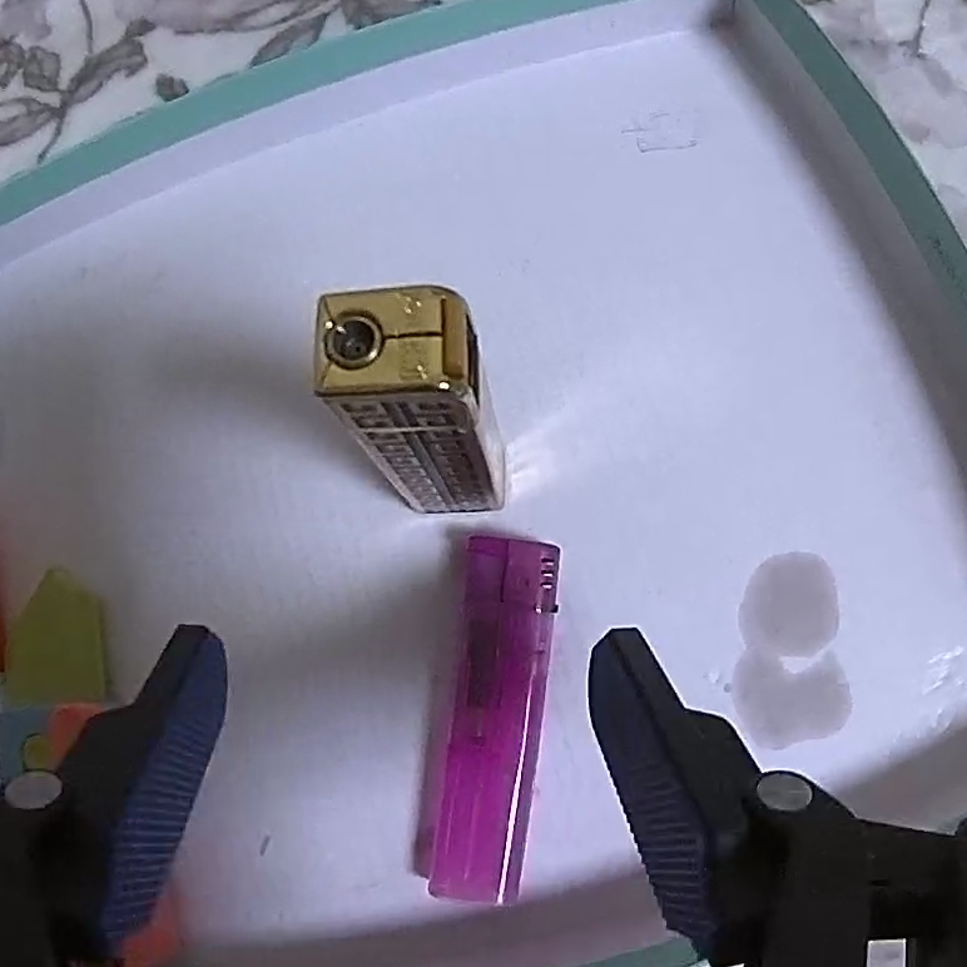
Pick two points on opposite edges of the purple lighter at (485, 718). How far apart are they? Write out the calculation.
True size ~ 1.9 cm
Edge pixels: (451, 714), (541, 725)
Size in the image = sqrt((541 - 451)**2 + (725 - 714)**2) = 91 px
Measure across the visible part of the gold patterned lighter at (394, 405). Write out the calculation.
True size ~ 2.1 cm
Edge pixels: (340, 418), (482, 385)
Size in the image = sqrt((482 - 340)**2 + (418 - 385)**2) = 146 px
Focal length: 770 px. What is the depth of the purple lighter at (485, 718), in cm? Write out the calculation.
Distance from the camera = focal length * true size / size in the image = 770 * 1.9 / 91 = 16.1 cm
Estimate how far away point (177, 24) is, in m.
0.24
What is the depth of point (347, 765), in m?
0.16
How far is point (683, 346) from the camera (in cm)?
17.5
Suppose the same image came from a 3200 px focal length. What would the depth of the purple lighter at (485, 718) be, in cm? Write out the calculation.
Distance from the camera = focal length * true size / size in the image = 3200 * 1.9 / 91 = 66.8 cm
